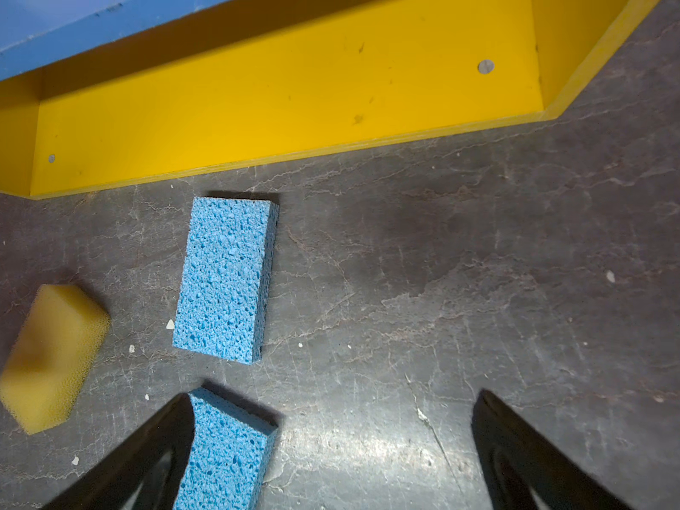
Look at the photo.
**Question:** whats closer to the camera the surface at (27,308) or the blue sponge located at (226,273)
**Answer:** the blue sponge located at (226,273)

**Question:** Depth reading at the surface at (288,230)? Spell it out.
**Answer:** two hundred thirty-two millimetres

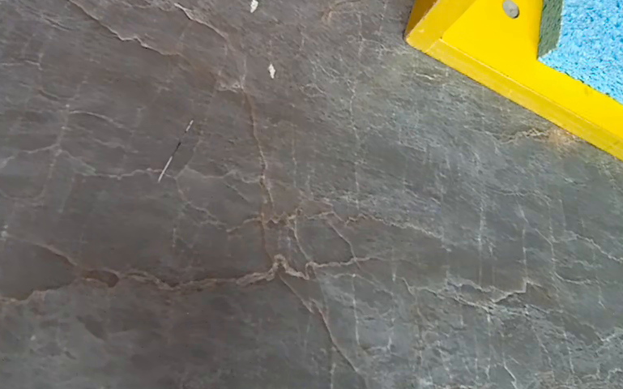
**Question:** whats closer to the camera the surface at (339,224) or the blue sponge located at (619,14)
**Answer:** the surface at (339,224)

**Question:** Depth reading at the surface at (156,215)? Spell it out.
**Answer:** one hundred ninety-three millimetres

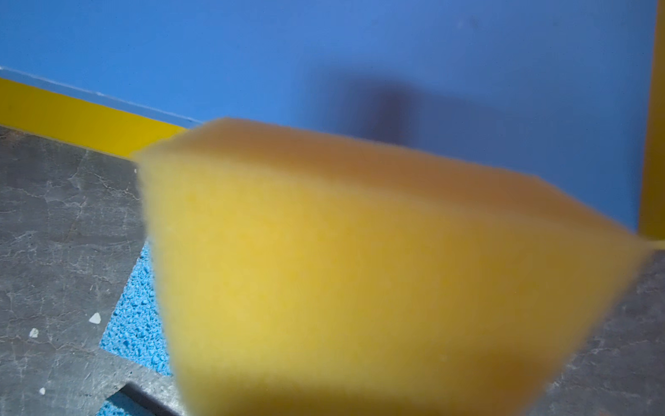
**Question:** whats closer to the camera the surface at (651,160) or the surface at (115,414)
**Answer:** the surface at (651,160)

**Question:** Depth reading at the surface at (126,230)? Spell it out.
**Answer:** two hundred forty-two millimetres

